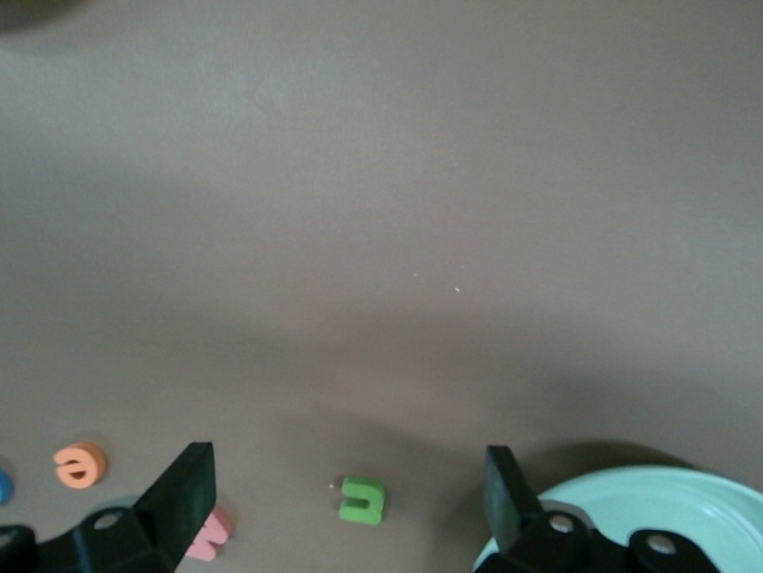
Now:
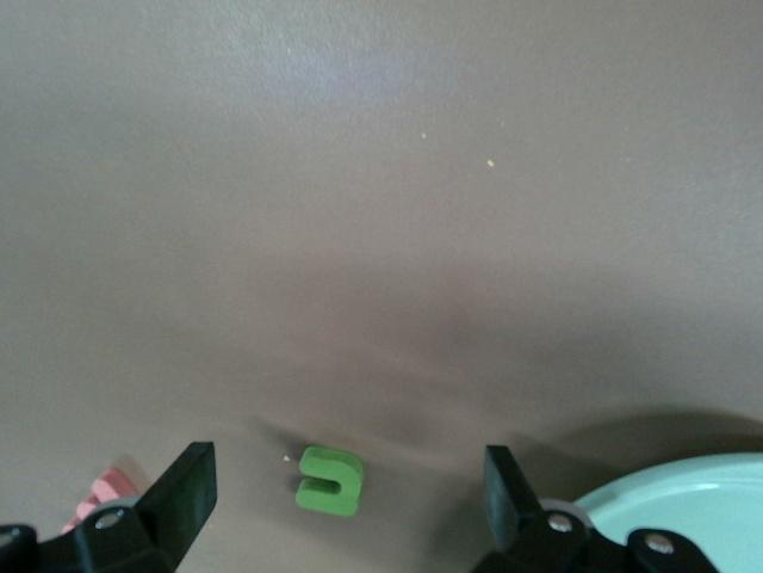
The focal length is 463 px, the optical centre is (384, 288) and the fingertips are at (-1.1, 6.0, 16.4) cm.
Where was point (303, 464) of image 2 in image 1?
[343, 489]
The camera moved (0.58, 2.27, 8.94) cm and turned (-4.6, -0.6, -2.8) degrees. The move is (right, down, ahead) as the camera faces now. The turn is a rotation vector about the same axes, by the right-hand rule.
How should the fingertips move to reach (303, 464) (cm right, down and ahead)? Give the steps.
Same point in image 1: (343, 489)
Lens distortion: small
Corrected for the turn = (343, 489) rotated by (4.6, 0.6, 2.8) degrees = (340, 444)
Shift in x = 340 - 303 = 37 px
Pixels from centre = 340 - 384 = -44 px
Depth = (focal length · move right - pixels from centre · move ahead) / shift = (463 · 0.58 - (-44) · 8.94) / 37 = (268.54 - (-393.36)) / 37 = 661.9 / 37 = 17.9 cm
Right of the camera = (x - centre x) · depth / focal length = (303 - 384) · 17.9 / 463 = -3.1 cm
Down from the camera = (y - centre y) · depth / focal length = (464 - 288) · 17.9 / 463 = 6.8 cm
Offset = (right, down, depth) - fingertips = (-3.1, 6.8, 17.9) - (-1.1, 6.0, 16.4) = (-2.0, 0.8, 1.5) cm
Between the fingers? maybe
